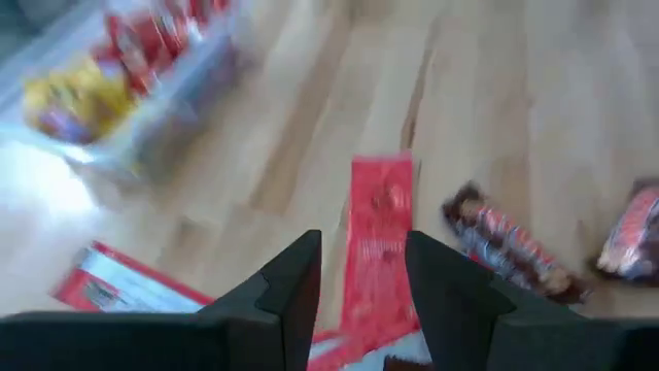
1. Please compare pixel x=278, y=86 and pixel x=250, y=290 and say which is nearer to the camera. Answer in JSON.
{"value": "pixel x=250, y=290"}
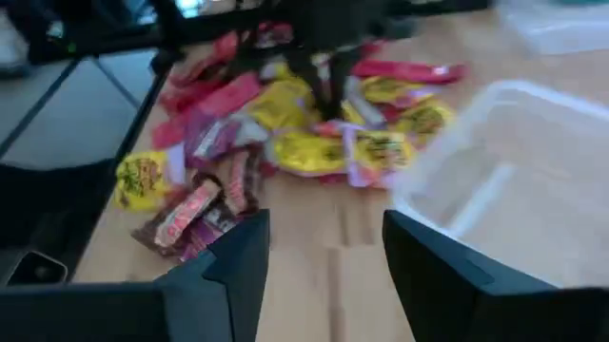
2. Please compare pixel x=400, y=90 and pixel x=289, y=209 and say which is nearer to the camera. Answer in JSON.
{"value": "pixel x=289, y=209"}
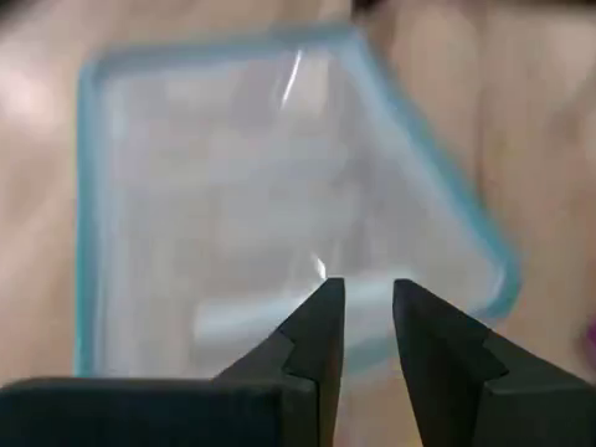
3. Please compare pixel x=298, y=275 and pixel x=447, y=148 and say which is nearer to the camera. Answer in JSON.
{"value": "pixel x=298, y=275"}
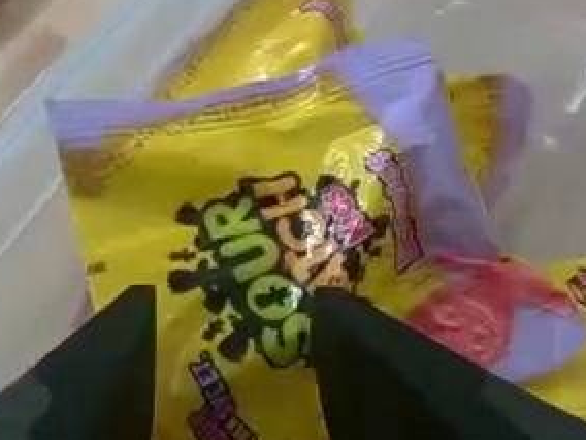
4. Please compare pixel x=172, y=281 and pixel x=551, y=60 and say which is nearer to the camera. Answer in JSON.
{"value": "pixel x=172, y=281"}
